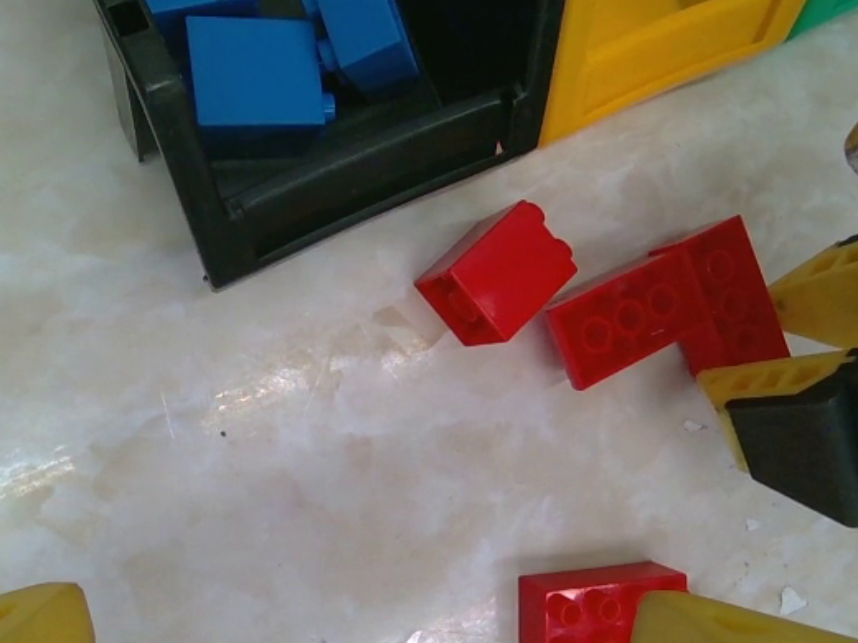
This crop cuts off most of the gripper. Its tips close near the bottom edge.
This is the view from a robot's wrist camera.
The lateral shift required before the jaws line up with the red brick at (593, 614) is 9 cm to the right.
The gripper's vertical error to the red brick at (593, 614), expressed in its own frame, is 11 cm down.
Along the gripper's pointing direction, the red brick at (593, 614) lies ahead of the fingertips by 11 cm.
